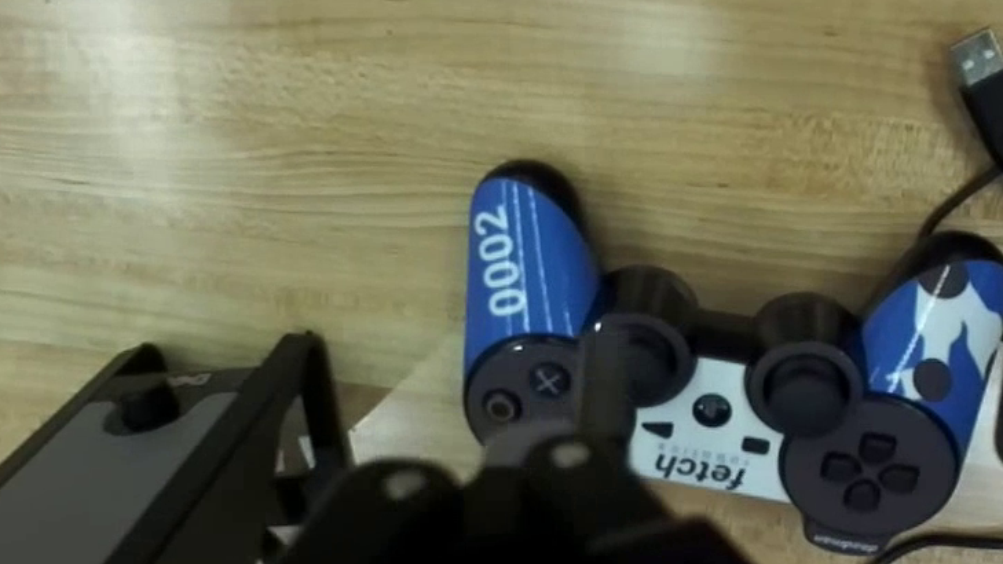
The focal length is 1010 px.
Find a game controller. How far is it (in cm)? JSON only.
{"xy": [808, 402], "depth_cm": 25.5}
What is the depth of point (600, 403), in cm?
13.8
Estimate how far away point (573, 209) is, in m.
0.291
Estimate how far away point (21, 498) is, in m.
0.250
